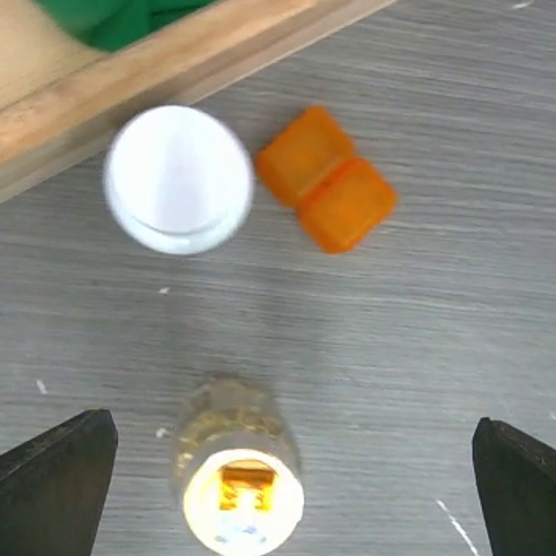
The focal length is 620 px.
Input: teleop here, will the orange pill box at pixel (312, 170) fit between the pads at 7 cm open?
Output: Yes.
